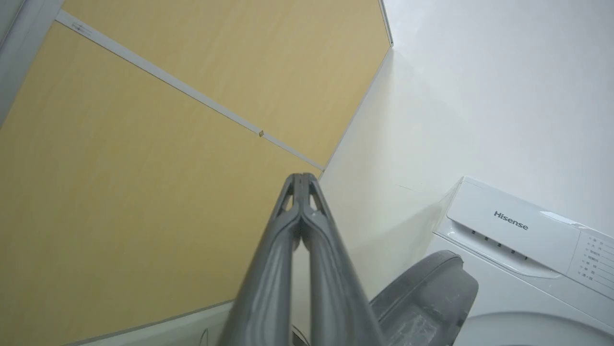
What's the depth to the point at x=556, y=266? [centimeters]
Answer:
Close to 37.6 centimeters.
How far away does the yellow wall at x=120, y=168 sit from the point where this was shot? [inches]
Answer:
Somewhere near 19.4 inches.
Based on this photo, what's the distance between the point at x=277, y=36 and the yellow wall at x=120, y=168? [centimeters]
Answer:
It's about 49.6 centimeters.
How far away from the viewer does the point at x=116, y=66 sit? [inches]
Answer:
The camera is 16.2 inches from the point at x=116, y=66.
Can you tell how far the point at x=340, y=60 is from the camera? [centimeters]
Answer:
The point at x=340, y=60 sits about 88.6 centimeters away.
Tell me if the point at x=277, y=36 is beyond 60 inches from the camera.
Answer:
No.
